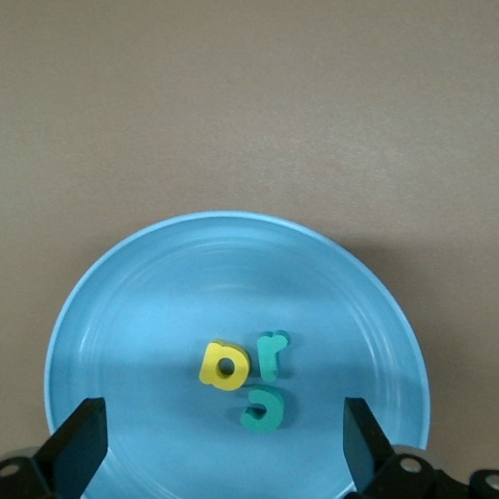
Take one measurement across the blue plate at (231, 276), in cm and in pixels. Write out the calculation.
Actual size ≈ 19.0 cm
Edges: (48, 355), (421, 355)
Apparent size = 421 - 48 = 373 px
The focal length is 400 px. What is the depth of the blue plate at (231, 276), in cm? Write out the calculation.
Distance = focal length · actual size / apparent size = 400 · 19.0 / 373 = 20.4 cm
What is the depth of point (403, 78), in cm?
20.3
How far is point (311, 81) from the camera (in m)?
0.21
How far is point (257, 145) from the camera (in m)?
0.21
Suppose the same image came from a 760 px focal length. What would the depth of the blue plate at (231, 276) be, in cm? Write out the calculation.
Distance = focal length · actual size / apparent size = 760 · 19.0 / 373 = 38.7 cm
